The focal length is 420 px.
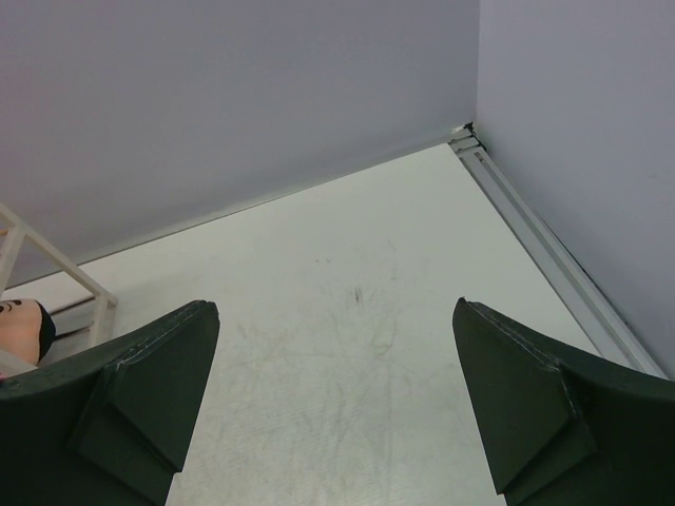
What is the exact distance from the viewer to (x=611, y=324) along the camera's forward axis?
476 millimetres

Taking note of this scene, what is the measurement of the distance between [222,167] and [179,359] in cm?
62.6

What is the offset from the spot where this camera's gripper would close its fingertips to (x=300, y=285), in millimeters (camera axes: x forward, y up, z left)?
(452, -30, 48)

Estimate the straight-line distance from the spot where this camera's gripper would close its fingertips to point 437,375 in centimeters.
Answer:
36.9

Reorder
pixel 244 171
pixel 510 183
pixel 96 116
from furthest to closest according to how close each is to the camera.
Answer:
pixel 244 171, pixel 510 183, pixel 96 116

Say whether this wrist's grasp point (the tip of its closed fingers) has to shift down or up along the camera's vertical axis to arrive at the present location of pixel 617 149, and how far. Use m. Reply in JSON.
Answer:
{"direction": "up", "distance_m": 0.126}

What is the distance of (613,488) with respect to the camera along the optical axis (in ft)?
0.220

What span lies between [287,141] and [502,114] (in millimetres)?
348

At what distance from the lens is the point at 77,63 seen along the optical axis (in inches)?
21.10

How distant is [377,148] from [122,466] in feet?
2.326

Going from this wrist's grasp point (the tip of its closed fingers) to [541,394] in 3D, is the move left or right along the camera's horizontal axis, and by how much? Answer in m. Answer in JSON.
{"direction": "right", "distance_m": 0.046}

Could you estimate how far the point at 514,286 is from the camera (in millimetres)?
524

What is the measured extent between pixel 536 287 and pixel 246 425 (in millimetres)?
392

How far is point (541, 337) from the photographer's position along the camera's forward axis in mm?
101

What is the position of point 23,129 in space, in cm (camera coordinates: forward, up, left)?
(58.0, 17.3, 44.0)

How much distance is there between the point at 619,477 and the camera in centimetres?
6.5

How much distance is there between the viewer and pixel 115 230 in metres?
0.747

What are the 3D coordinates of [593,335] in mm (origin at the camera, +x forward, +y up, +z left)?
(466, -96, -292)

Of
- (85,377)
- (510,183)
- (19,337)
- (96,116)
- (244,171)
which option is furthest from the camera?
(244,171)

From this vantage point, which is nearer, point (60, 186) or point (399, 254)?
point (399, 254)

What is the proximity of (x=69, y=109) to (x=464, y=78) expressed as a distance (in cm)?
60.5

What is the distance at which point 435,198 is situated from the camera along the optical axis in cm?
64.9

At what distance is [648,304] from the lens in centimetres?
45.6

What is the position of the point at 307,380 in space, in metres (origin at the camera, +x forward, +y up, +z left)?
(0.508, -0.157, 0.034)

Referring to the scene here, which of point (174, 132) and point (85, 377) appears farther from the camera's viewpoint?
point (174, 132)

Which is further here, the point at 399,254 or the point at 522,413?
the point at 399,254

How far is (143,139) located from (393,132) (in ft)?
1.352
